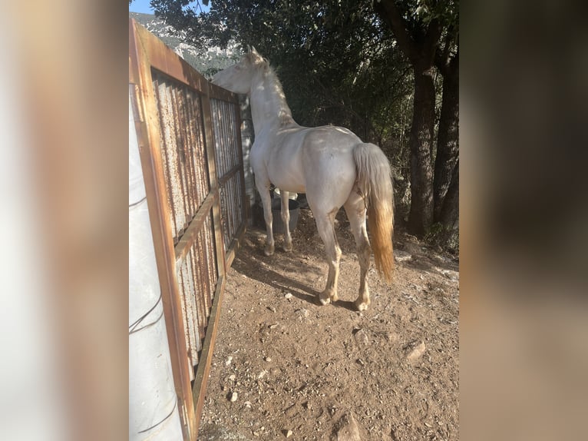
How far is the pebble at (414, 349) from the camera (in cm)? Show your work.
Edges: (406, 358), (425, 343)
Physical span ≈ 19.7 cm
Span in the image = sqrt((425 - 406)^2 + (358 - 343)^2) = 24 px
Focal length ≈ 330 px
Depth = focal length * physical span / span in the image = 330 * 19.7 / 24 = 270.9 cm
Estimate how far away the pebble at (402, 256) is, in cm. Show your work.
Edges: (394, 256), (412, 256)
Physical span ≈ 24.6 cm
Span in the image = 412 - 394 = 18 px
Depth = focal length * physical span / span in the image = 330 * 24.6 / 18 = 451.0 cm
